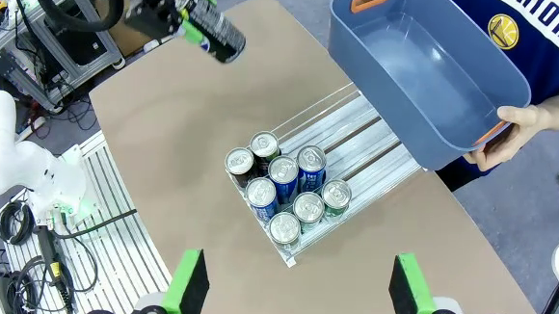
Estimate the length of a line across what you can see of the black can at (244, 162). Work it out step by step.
Physical size ≈ 5.2 cm
Edge pixels: (231, 175), (252, 155)
Size in pixels = √((252 - 231)² + (175 - 155)²) = 29 px
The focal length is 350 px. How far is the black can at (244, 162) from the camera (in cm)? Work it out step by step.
Distance from the camera = focal length · physical size / size in pixels = 350 · 5.2 / 29 = 62.8 cm
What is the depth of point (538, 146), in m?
1.74
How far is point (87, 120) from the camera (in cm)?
181.3
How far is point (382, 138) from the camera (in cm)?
76.0
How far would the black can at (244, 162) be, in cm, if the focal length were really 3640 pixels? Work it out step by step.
Distance from the camera = focal length · physical size / size in pixels = 3640 · 5.2 / 29 = 652.7 cm
